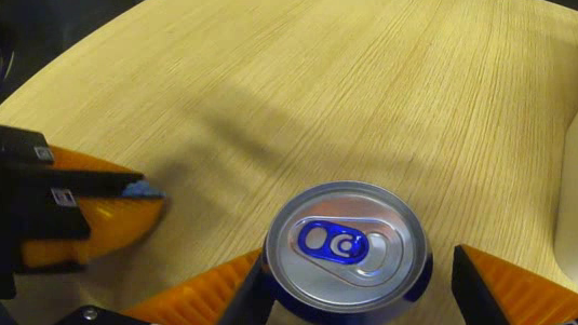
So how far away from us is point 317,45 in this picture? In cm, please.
36.4
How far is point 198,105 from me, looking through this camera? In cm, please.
32.2
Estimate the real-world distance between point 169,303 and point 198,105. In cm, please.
24.6
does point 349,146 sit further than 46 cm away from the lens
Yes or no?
No
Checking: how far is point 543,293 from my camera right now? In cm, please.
9.1
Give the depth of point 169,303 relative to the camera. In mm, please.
111
